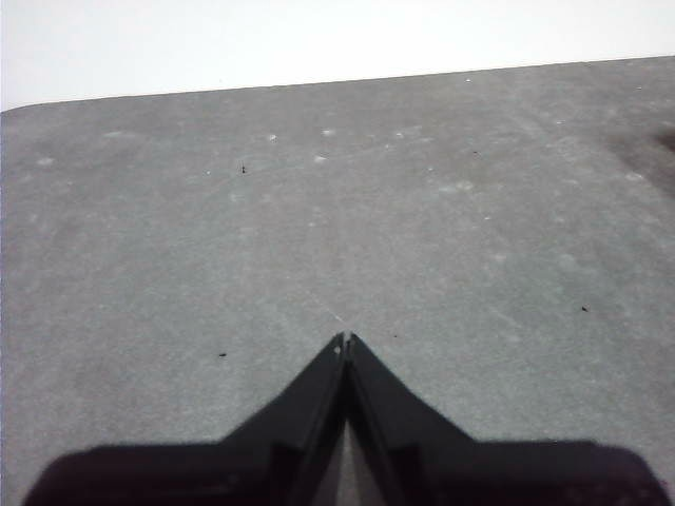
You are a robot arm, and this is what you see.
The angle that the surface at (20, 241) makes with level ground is 0 degrees.
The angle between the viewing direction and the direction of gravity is 55 degrees.
